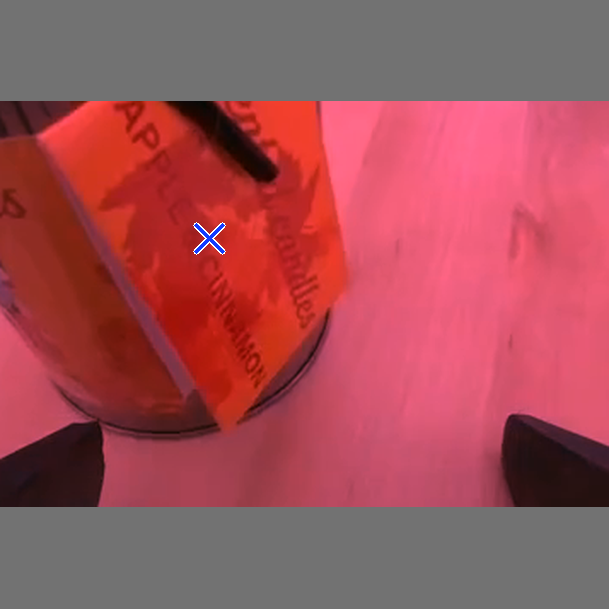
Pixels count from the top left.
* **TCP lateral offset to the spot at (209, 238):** Left 1.6cm.
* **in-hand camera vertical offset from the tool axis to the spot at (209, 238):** Up 4.4cm.
